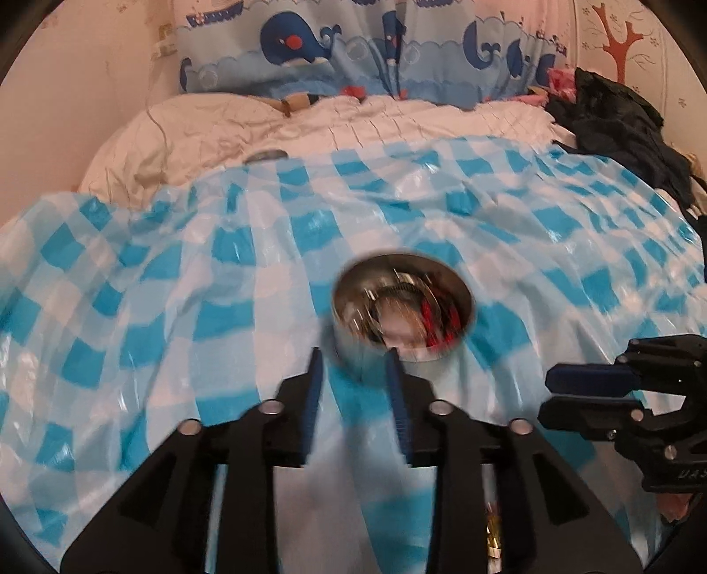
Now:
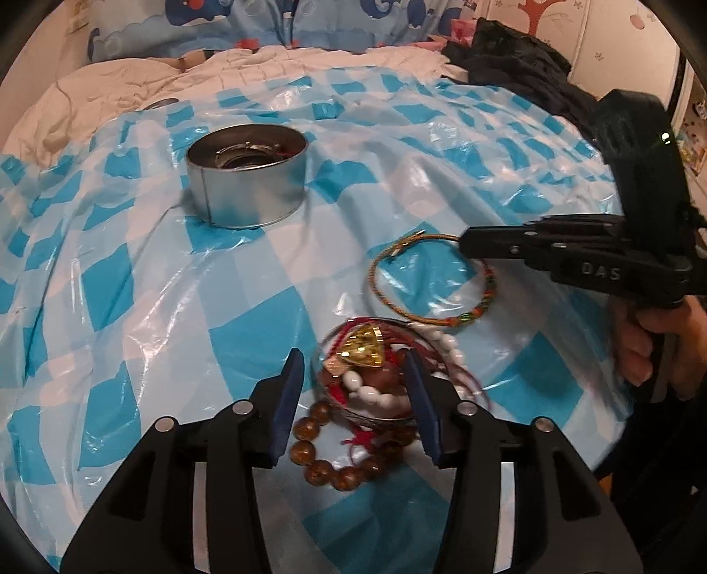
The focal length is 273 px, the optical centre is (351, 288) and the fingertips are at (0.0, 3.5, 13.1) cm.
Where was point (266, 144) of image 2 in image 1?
[416, 275]
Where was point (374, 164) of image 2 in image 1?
[528, 318]
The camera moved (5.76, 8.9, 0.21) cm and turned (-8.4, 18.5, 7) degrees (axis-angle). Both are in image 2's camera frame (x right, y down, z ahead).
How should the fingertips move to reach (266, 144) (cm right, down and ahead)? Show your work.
Same point in image 1: (416, 275)
Lens distortion: too large to triangulate
Depth by eye ≈ 21.6 cm
Right of the camera ≈ -7.8 cm
Down from the camera ≈ -13.1 cm
From the fingertips = (right, down, depth) - fingertips = (-7.8, -13.1, 21.6) - (0.0, 3.5, 13.1) = (-7.8, -16.6, 8.5) cm
Between the fingers? no
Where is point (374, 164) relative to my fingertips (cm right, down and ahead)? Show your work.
Same point in image 1: (528, 318)
Lens distortion: too large to triangulate
Depth by eye ≈ 22.5 cm
Right of the camera ≈ 2.1 cm
Down from the camera ≈ -11.0 cm
From the fingertips = (right, down, depth) - fingertips = (2.1, -11.0, 22.5) - (0.0, 3.5, 13.1) = (2.1, -14.5, 9.4) cm
Between the fingers? no
